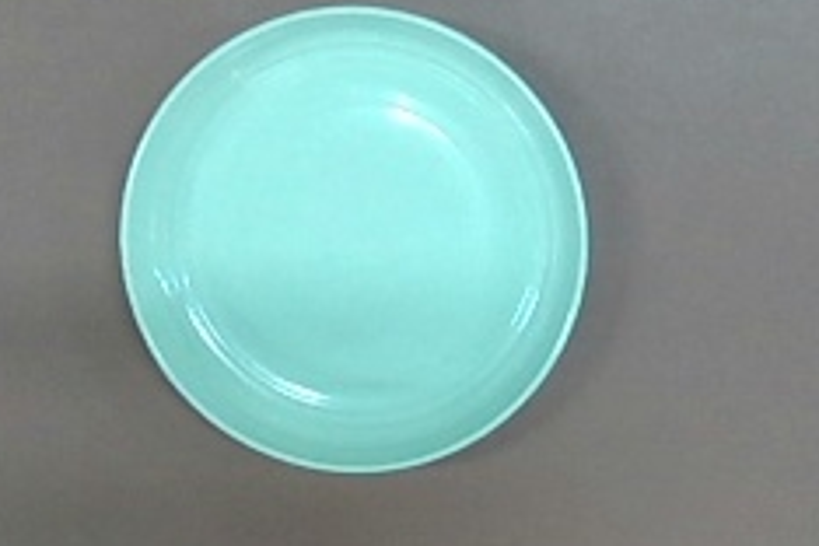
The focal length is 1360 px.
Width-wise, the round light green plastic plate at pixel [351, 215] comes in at 20 centimetres.
